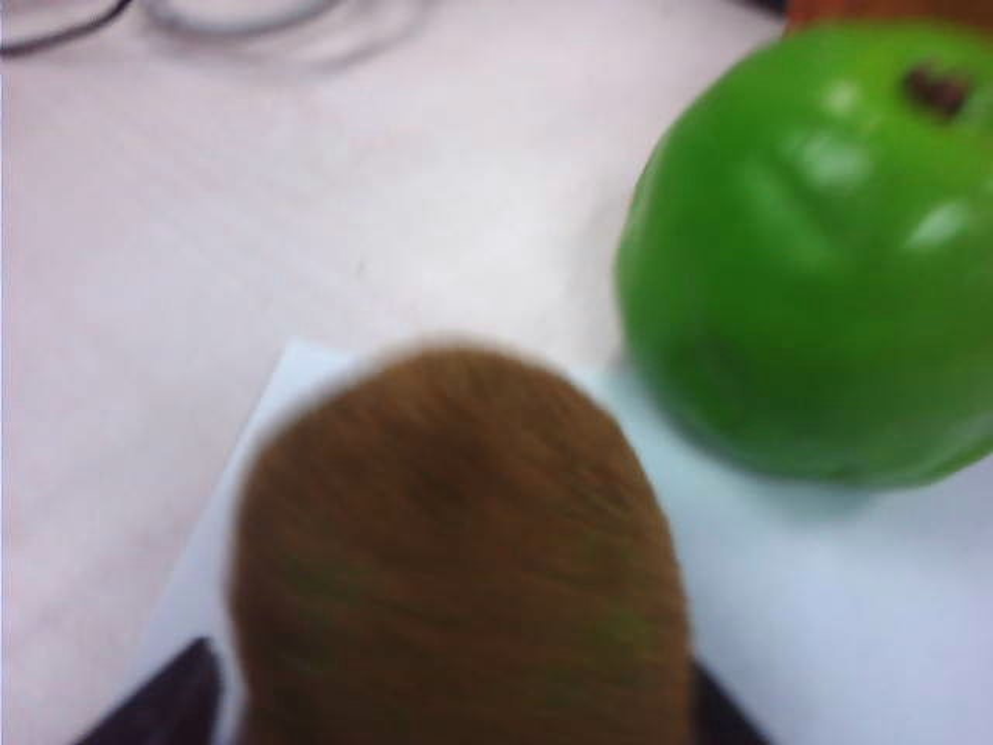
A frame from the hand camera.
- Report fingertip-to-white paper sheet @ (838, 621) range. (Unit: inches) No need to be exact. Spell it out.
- Three inches
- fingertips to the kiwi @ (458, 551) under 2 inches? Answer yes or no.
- Yes
